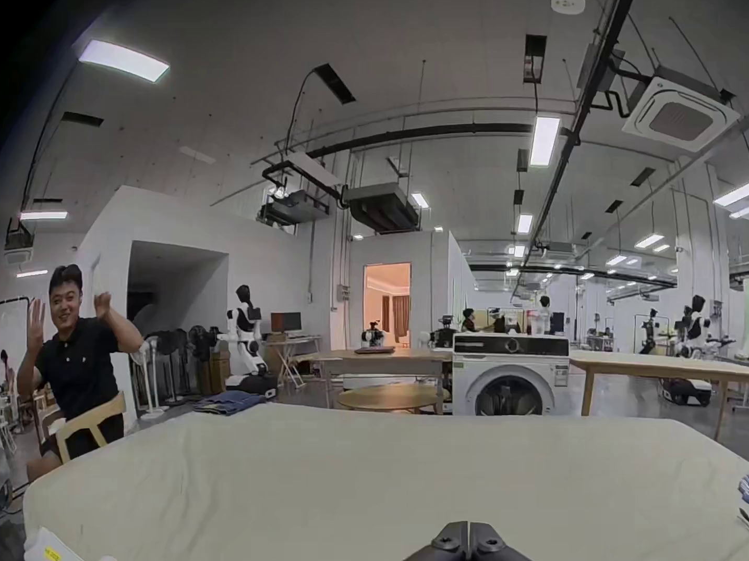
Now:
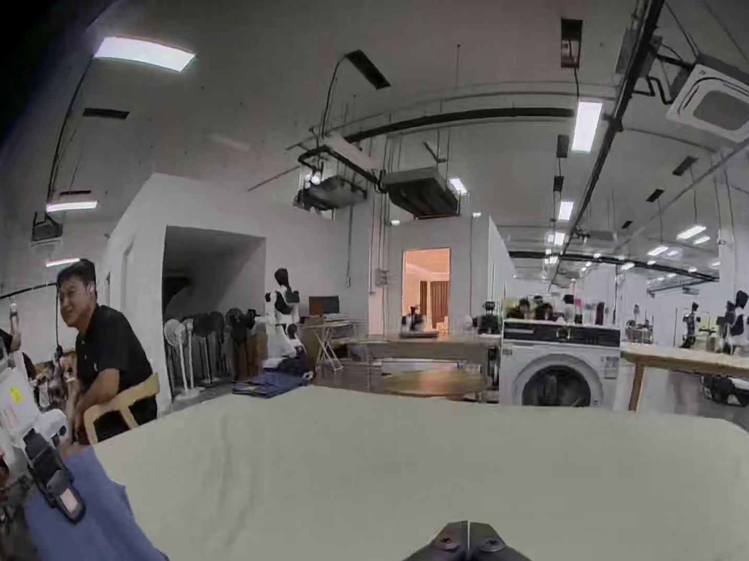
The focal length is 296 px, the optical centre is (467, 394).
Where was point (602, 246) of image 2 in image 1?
[562, 257]
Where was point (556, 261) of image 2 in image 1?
[517, 273]
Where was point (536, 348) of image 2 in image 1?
[487, 360]
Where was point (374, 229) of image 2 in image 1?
[335, 244]
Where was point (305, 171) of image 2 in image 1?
[269, 186]
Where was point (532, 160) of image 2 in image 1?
[493, 174]
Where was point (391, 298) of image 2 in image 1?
[353, 314]
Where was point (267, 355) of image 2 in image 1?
[229, 373]
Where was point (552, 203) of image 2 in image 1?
[511, 217]
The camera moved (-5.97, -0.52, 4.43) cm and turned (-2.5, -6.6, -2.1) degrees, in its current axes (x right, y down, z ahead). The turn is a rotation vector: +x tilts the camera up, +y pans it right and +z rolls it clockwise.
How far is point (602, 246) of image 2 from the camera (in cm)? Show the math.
Match in image 1: (562, 257)
Lens distortion: too large to triangulate
Depth by eye ≈ 731.4 cm
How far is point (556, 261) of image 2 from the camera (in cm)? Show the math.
Match in image 1: (517, 273)
Lens distortion: too large to triangulate
Depth by eye ≈ 775.3 cm
